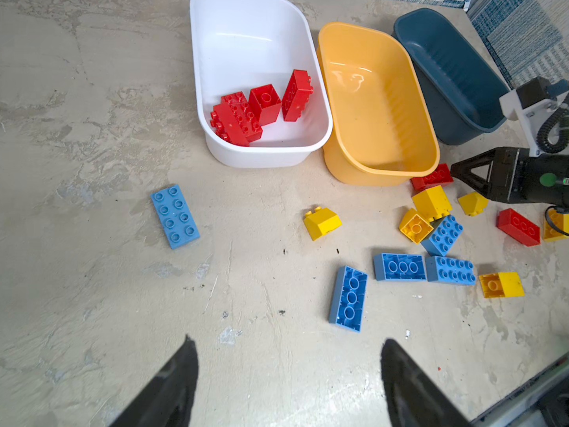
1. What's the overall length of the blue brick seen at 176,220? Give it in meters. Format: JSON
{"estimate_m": 0.06}
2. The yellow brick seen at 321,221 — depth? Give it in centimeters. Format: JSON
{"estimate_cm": 32}
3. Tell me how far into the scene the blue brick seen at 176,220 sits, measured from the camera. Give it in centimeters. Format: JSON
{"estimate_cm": 29}
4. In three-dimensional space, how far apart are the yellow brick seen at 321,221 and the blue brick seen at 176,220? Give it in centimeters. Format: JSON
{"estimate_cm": 17}
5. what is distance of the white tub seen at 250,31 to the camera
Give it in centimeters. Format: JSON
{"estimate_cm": 42}
